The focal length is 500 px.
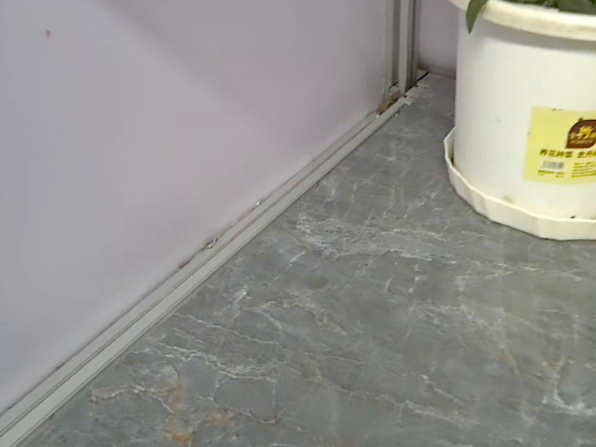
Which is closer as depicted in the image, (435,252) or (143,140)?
(435,252)

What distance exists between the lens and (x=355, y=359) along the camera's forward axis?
272 mm

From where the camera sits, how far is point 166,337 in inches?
11.95

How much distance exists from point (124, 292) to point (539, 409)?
260 millimetres

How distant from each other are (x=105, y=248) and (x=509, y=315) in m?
0.248

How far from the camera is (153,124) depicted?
35.2cm

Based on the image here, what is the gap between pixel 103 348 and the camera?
0.310m

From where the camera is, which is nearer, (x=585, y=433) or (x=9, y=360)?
(x=585, y=433)

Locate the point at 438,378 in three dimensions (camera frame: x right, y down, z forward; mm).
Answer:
(74, 75, 254)

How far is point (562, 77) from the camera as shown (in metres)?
0.258

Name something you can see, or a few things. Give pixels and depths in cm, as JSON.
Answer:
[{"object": "pot", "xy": [555, 84], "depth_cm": 26.3}]

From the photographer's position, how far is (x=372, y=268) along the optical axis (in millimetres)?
322

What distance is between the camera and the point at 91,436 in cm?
26.5

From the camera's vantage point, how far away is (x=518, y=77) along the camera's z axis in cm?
27.5

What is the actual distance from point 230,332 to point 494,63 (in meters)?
0.213

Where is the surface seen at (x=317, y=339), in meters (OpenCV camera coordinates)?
(0.014, 0.059, 0.287)

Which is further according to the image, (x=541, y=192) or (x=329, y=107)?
(x=329, y=107)

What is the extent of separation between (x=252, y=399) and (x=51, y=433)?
0.293 ft
